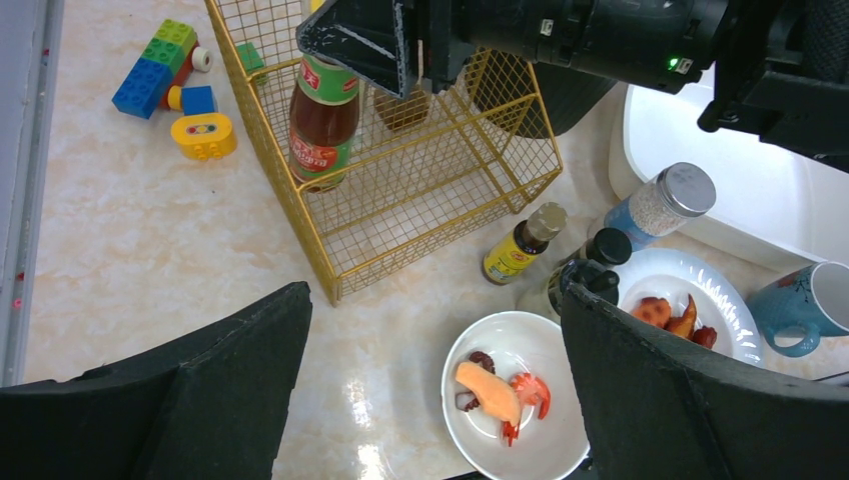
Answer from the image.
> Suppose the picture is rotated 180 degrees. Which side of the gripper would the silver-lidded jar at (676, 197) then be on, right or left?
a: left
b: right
a: left
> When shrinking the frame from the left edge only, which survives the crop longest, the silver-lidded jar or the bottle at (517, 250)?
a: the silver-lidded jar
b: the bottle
a: the silver-lidded jar
